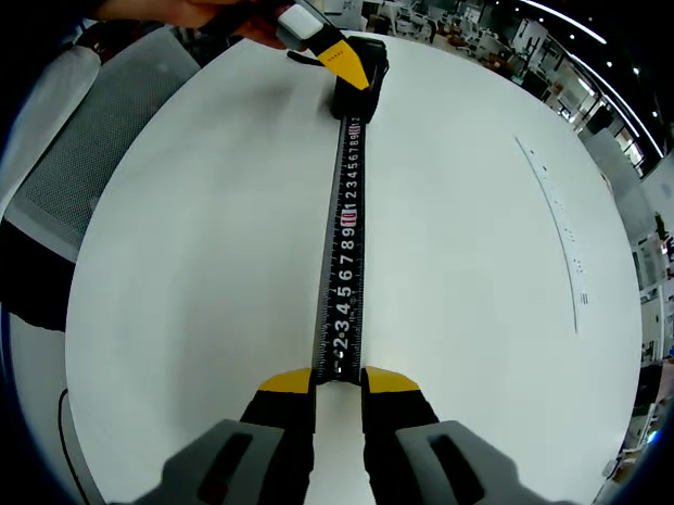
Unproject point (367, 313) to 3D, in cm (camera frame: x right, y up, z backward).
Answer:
(1.9, -3.9, -14.2)

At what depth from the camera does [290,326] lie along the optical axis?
0.136m

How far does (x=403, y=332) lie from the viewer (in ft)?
0.453

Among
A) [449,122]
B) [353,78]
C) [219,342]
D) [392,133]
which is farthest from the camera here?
[449,122]

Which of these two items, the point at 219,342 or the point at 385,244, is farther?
the point at 385,244

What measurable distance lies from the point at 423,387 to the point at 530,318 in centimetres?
12.1

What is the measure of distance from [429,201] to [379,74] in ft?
0.417

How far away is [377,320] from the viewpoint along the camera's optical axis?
0.140 meters

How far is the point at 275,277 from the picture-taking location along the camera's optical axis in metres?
0.147

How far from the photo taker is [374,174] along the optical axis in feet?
0.607

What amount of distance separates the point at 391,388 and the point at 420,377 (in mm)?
63

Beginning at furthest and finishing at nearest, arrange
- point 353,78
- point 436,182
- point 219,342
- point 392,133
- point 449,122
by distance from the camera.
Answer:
point 449,122 → point 392,133 → point 436,182 → point 353,78 → point 219,342

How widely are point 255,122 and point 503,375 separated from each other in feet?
1.082

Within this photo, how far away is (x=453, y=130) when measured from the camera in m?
0.226

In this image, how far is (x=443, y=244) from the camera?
16.4 cm

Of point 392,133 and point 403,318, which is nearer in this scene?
point 403,318

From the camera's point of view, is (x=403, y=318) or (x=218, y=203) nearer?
(x=403, y=318)

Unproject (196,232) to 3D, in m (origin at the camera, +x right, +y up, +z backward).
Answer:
(-0.109, 0.016, -0.155)

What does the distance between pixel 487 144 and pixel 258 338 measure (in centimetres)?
32.5

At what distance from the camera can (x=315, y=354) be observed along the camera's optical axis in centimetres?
12.3

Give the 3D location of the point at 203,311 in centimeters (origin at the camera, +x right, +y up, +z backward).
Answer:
(-9.1, -3.9, -13.4)

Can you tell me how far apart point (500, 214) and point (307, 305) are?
0.198 m

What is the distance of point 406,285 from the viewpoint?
151 mm
